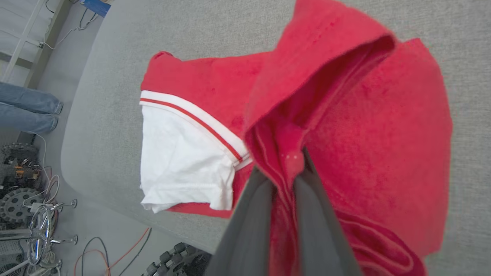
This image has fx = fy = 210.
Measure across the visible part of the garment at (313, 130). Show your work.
Physical span ≈ 22.1 cm
Edges: (168, 130), (450, 131)
Span in the image = √((450 - 168)² + (131 - 130)²) = 282 px
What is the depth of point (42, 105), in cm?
133.2
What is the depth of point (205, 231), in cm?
20.4
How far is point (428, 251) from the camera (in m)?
0.123
